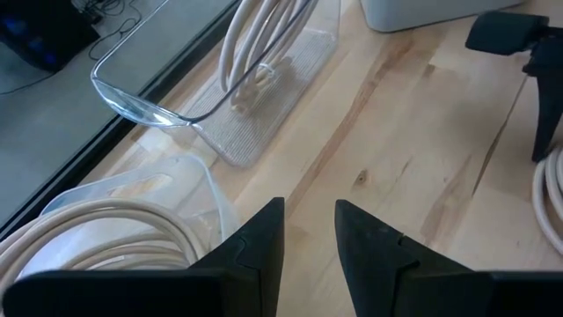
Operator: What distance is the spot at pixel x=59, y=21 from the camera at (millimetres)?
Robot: 1939 mm or so.
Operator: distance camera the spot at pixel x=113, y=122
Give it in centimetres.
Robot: Maybe 35.0 cm.
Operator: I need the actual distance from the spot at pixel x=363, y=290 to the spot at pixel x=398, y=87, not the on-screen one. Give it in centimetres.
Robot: My estimate is 26.7 cm.
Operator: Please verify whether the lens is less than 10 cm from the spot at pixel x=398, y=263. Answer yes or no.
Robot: Yes.
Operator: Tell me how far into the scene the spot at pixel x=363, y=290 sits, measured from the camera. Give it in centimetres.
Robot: Its depth is about 7.7 cm.
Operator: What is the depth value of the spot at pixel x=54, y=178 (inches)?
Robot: Around 12.8 in.
